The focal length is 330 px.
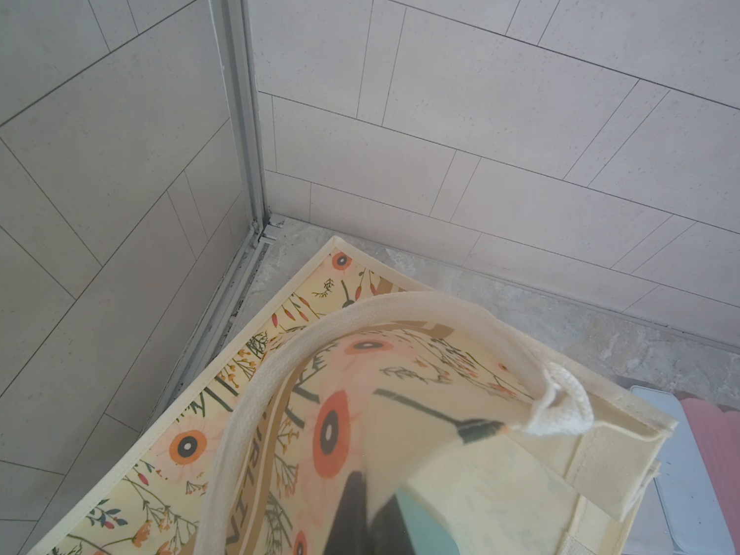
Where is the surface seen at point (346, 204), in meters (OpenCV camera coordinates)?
(-0.042, -0.114, 0.571)

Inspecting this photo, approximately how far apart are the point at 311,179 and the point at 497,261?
0.353 m

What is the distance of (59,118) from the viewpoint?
0.245 metres

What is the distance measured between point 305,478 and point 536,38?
439mm

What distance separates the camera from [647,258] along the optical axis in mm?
539

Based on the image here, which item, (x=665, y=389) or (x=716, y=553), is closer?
(x=716, y=553)

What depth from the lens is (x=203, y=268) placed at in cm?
47.7

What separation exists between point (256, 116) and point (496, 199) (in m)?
0.371

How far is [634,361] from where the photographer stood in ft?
1.853

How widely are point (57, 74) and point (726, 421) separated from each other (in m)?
0.907

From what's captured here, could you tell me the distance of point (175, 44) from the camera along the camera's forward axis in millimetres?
338

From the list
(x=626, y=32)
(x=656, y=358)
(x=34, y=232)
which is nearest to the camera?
(x=34, y=232)

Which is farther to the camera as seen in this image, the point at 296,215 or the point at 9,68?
the point at 296,215

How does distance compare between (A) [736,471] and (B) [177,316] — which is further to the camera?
(A) [736,471]

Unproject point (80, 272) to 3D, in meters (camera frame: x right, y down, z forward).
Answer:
(-0.251, -0.004, 0.285)

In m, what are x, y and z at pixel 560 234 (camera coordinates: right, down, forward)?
(0.306, -0.063, 0.535)

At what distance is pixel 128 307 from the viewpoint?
0.350m

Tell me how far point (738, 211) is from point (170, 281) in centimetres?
76.1

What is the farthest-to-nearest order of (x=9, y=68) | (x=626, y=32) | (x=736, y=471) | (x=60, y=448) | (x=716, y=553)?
1. (x=736, y=471)
2. (x=716, y=553)
3. (x=626, y=32)
4. (x=60, y=448)
5. (x=9, y=68)

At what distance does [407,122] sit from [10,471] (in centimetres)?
51.7

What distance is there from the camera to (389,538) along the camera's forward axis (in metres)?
0.067

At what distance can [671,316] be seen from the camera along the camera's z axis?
2.040 feet

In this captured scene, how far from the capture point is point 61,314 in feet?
0.904
